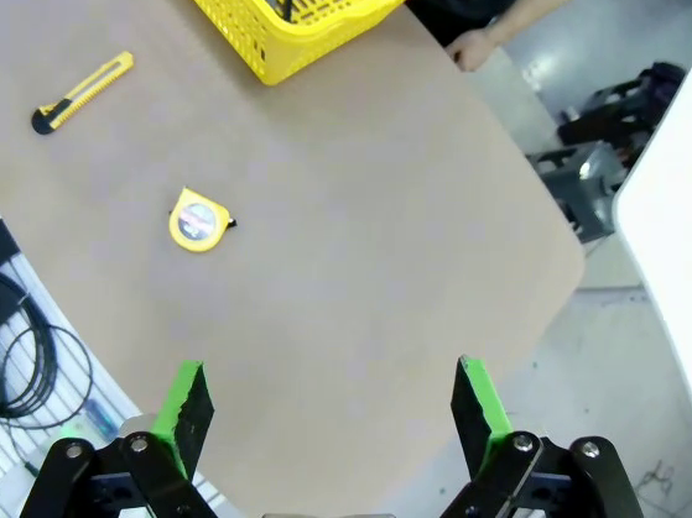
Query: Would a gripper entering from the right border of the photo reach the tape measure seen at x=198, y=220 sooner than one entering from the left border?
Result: No
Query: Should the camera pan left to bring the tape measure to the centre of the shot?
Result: Yes
